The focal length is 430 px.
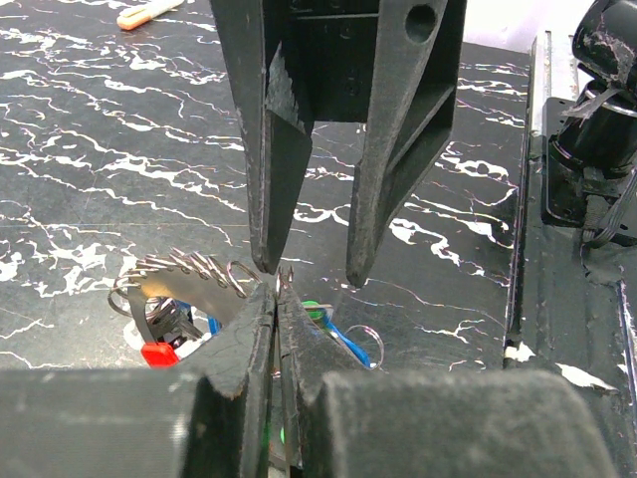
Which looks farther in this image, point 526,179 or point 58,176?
point 526,179

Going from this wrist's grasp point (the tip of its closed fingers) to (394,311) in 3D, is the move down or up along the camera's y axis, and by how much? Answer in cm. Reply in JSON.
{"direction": "down", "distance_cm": 2.7}

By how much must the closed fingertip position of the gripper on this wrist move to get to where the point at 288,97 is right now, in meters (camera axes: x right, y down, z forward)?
(0.004, -0.070, 0.006)

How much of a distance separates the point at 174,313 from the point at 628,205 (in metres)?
0.338

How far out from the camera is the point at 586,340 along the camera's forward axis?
0.924ft

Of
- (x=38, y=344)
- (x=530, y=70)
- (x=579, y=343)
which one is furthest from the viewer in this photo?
(x=530, y=70)

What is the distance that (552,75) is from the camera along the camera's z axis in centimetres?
52.9

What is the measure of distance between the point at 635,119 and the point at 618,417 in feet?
0.750

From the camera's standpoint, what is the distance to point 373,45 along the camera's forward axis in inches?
6.23

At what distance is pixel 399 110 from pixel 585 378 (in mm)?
225

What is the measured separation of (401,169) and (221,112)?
1.004ft

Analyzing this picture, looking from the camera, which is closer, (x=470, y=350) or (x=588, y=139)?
(x=470, y=350)

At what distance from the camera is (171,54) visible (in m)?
0.502

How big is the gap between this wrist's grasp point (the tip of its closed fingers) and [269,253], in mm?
15

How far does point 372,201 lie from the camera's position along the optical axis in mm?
134

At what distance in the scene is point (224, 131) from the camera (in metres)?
0.399

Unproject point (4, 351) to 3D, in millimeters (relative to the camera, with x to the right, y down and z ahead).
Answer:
(-182, 65, 233)

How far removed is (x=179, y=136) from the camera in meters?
0.389

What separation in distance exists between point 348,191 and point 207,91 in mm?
207

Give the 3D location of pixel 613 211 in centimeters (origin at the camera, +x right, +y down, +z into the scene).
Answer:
(22.1, -2.1, 34.0)

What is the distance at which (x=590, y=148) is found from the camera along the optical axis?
0.376 metres

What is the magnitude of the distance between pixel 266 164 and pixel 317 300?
0.152 metres

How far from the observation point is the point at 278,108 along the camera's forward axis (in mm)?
146

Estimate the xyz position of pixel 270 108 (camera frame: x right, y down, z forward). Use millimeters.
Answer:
(-16, -42, 139)

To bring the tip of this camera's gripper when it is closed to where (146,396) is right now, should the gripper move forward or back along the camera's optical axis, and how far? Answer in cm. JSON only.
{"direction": "back", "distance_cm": 11.8}

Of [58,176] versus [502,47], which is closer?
[58,176]

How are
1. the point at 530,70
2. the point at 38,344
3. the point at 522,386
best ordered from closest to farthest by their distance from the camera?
1. the point at 522,386
2. the point at 38,344
3. the point at 530,70
